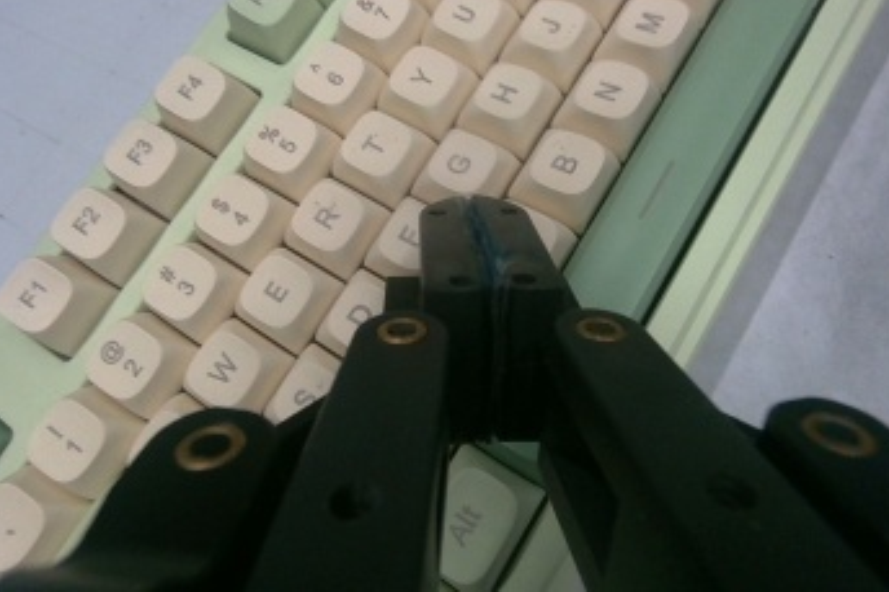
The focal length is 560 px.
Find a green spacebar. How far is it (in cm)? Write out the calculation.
Position in the image: (626, 252)
Edges: (661, 114), (733, 154)
Size in pixels = sqrt((733 - 661)^2 + (154 - 114)^2) = 82 px
Real size ≈ 1.6 cm
Depth = focal length * real size / size in pixels = 560 * 1.6 / 82 = 10.9 cm
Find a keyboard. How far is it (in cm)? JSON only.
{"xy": [606, 96], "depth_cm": 11.6}
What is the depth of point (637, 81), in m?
0.115
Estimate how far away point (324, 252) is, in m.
0.118
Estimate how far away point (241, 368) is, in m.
0.113
